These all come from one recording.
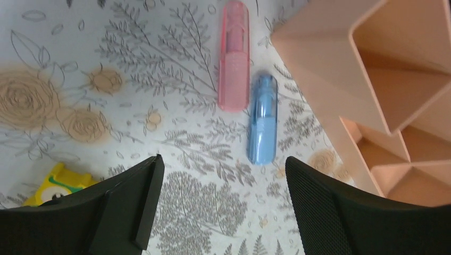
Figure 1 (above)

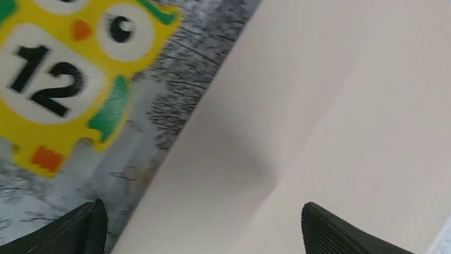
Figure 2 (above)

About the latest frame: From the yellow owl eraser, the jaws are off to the right as seen in the photo.
